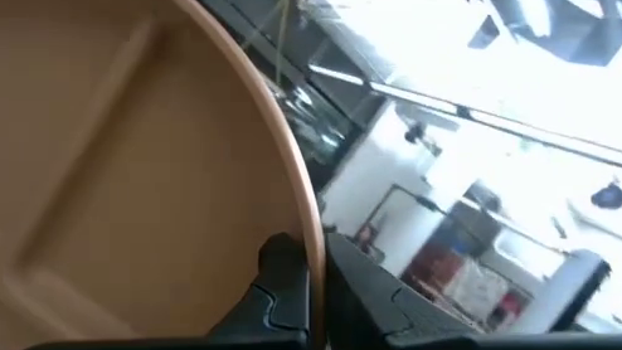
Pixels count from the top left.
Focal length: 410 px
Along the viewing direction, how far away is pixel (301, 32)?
425.8 cm

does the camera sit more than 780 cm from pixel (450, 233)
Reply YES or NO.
NO

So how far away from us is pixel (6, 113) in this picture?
10.4 cm

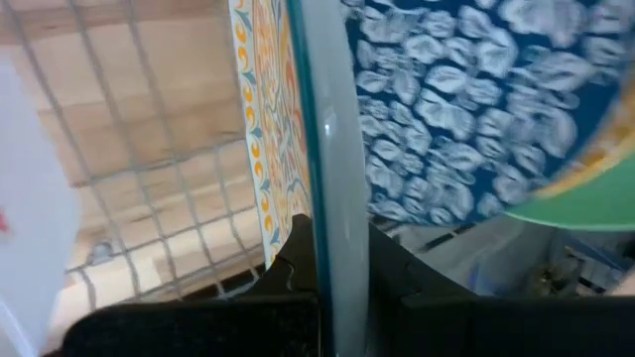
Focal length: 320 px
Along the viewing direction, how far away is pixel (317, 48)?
6.3 cm

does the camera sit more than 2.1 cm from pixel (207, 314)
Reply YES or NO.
YES

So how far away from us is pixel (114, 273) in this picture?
25.2 cm

